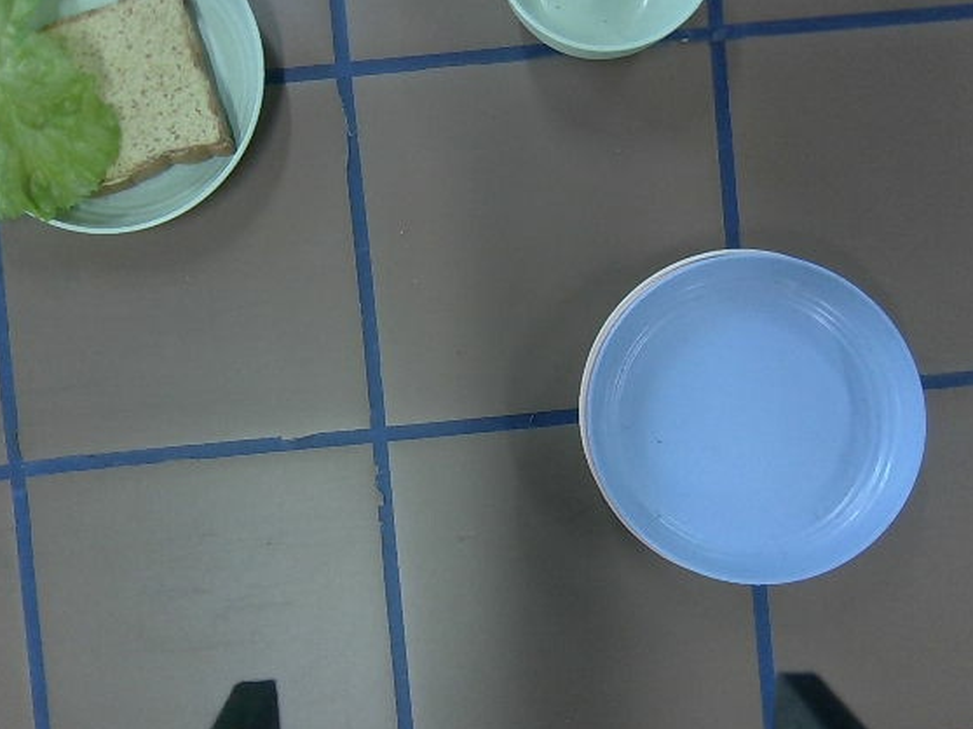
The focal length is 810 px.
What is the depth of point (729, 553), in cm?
52.4
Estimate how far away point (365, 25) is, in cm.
53.2
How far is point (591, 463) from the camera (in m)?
0.51
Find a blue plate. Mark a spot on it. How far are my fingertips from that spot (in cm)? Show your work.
Where the fingertips would meet: pixel (520, 693), depth ≈ 16.0 cm
Blue plate: pixel (754, 410), depth ≈ 53.1 cm
Ahead = object depth - fingertip depth = 53.1 - 16.0 = 37.1 cm
Right of the fingertips ≈ 18.1 cm
Down from the fingertips ≈ -5.1 cm
Straight-line distance = √(ahead² + right² + down²) = √(37.1² + 18.1² + (-5.1)²) = 41.6 cm
